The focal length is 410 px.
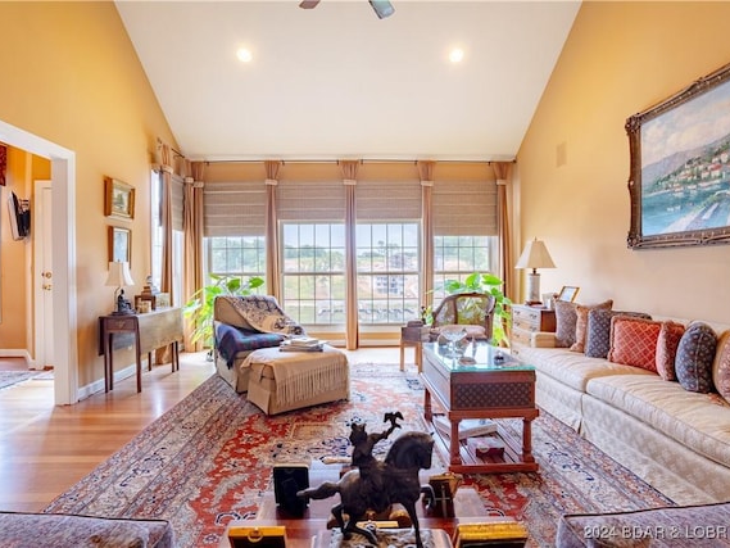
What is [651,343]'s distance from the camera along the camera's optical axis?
9.83 ft

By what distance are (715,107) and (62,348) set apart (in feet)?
17.7

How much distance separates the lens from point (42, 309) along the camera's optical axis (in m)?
4.90

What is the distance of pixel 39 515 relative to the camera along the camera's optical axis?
49.0 inches

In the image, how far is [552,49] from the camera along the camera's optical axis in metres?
4.72

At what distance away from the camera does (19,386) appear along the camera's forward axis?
4045mm

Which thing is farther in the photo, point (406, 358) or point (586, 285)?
point (406, 358)

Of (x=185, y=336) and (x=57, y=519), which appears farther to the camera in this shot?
(x=185, y=336)

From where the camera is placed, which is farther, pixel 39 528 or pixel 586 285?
pixel 586 285

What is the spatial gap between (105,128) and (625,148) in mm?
5014

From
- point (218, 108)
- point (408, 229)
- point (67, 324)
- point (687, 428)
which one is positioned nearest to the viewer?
point (687, 428)

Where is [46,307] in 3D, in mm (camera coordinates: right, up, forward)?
(-3888, -407, 4923)

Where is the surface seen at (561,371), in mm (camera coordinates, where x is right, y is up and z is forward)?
(1519, -756, 3208)

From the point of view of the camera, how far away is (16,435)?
286 centimetres

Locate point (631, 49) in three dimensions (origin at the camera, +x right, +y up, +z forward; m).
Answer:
(2.35, 1.98, 3.66)

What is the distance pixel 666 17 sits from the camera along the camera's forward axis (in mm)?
3279

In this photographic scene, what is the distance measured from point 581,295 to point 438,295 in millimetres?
2136

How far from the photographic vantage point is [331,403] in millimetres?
3620

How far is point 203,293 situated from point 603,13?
5.75m

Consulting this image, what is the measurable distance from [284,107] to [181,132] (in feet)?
5.01

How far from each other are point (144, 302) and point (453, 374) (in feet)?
11.4

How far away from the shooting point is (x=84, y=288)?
3.77 meters

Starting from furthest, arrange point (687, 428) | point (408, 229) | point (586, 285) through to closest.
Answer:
point (408, 229), point (586, 285), point (687, 428)
